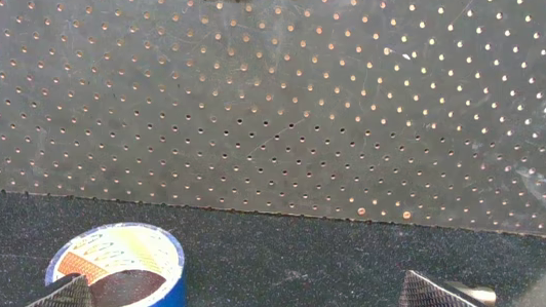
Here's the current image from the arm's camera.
**Question:** If the camera wanted to lean toward the pegboard at pixel <367, 103>, which way would it lean, right or left? Format: JSON
**Answer:** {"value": "right"}

**Question:** Fill the blank with right or left so the sentence is correct for the camera view: 'The gripper is not to the ___ of the tape roll at pixel <126, 254>.'
Format: JSON
**Answer:** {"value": "left"}

**Question:** Would the pegboard at pixel <367, 103> have to move rightward in the picture to reach its centre? Format: JSON
**Answer:** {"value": "no"}

